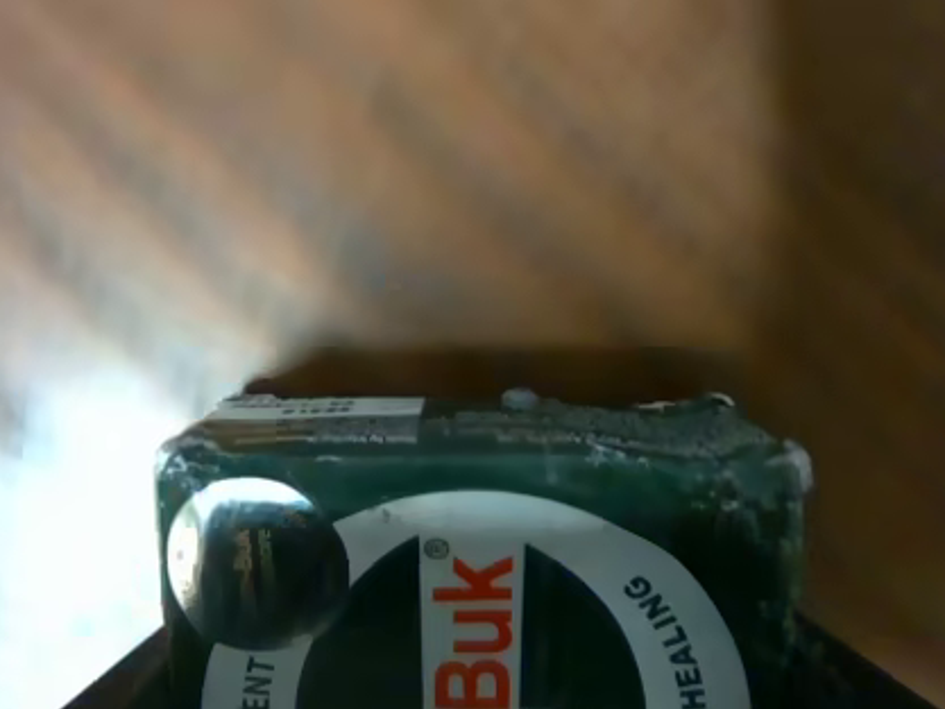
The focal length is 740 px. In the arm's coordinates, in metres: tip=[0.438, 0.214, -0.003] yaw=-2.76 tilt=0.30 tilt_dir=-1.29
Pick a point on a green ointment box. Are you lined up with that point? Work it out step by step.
Green ointment box: pixel (504, 474)
Where the gripper would land: (449, 658)
Gap right in the image ~ 0.004 m
Gap up in the image ~ 0.032 m
Image right, in the arm's axes = (cos(yaw), sin(yaw)) = (cos(-2.76), sin(-2.76)) = (-0.928, -0.372)
Image up, in the arm's axes = (-sin(yaw), cos(yaw)) = (0.372, -0.928)
Move = gap right * image right + gap up * image up = 0.004 * (-0.928, -0.372) + 0.032 * (0.372, -0.928) = (0.008, -0.031) m
Target = tip + move = (0.438, 0.214) + (0.008, -0.031) = (0.446, 0.183) m
Length of the move = sqrt(0.008**2 + (-0.031)**2) = 0.032 m
Lined up (within 0.02 m)? 0.032 >= 0.02, so no
